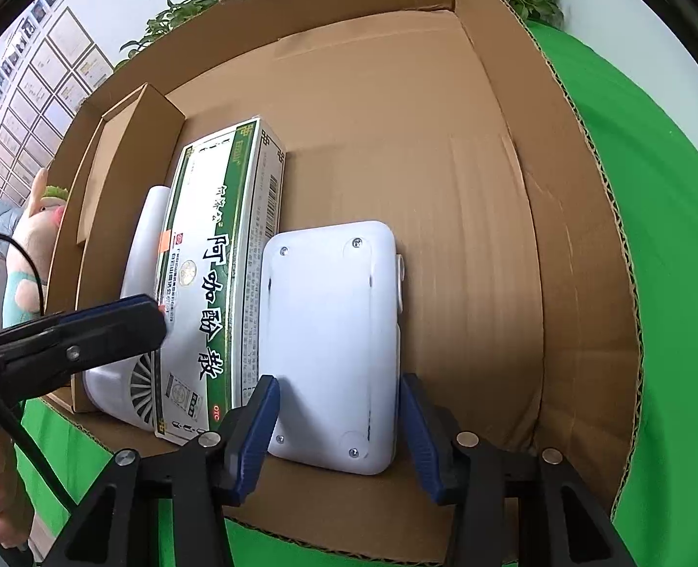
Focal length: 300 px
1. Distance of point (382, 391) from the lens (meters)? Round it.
0.11 meters.
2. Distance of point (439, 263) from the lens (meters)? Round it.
0.13 meters.
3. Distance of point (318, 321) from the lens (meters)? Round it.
0.12 meters.
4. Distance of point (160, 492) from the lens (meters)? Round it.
0.05 meters.
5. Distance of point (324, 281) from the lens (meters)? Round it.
0.12 meters.
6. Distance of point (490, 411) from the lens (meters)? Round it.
0.11 meters.
